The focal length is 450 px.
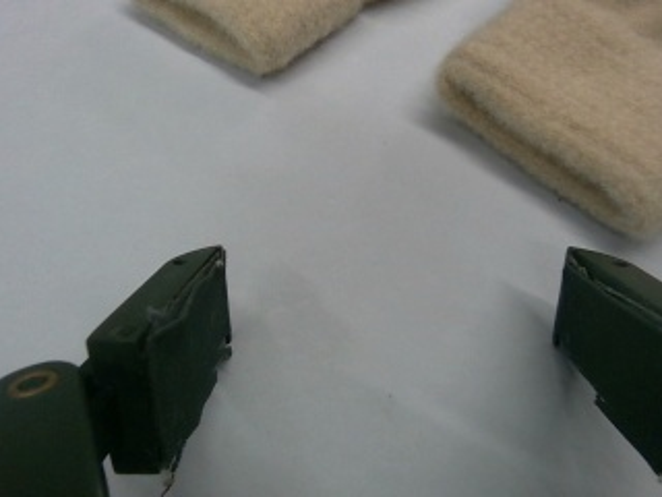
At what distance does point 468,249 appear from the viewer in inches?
4.73

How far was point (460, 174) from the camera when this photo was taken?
132 mm

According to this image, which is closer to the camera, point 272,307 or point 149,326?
point 149,326

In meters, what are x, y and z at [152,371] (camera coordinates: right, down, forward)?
(-0.024, 0.017, 0.063)

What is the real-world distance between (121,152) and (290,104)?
0.176 feet

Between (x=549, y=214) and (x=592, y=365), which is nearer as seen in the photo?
(x=592, y=365)

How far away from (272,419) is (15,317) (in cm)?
6.9

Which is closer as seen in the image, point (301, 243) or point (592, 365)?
point (592, 365)

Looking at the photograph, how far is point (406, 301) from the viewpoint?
0.11 metres

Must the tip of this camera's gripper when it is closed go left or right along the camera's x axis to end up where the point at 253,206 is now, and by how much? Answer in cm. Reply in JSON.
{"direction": "left", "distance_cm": 3.7}

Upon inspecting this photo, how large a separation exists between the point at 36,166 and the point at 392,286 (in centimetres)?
11.0

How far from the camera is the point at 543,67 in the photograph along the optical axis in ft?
0.39

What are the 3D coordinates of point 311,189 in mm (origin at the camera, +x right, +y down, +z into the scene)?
(-5, -17, 130)

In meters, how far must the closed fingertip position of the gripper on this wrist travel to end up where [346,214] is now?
0.02

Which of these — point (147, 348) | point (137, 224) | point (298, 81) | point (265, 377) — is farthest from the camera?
point (298, 81)

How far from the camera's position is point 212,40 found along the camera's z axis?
0.15 metres

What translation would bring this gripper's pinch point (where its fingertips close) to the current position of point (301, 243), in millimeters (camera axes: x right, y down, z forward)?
(-23, -8, 10)

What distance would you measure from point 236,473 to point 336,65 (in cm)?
12.7

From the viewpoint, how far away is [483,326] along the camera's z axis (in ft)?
0.36

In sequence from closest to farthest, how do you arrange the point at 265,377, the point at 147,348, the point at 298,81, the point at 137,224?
the point at 147,348 → the point at 265,377 → the point at 137,224 → the point at 298,81

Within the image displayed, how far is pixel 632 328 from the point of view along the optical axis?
0.07 meters

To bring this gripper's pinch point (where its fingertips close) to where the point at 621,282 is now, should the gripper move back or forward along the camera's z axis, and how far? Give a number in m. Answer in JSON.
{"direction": "back", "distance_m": 0.038}

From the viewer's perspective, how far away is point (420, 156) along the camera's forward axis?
0.443ft

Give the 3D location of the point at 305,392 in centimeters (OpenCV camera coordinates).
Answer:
(-0.6, 3.3, 10.4)

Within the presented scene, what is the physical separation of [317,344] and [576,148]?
80 millimetres

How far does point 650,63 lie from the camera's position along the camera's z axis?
0.12 m

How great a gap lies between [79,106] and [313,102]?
7.5cm
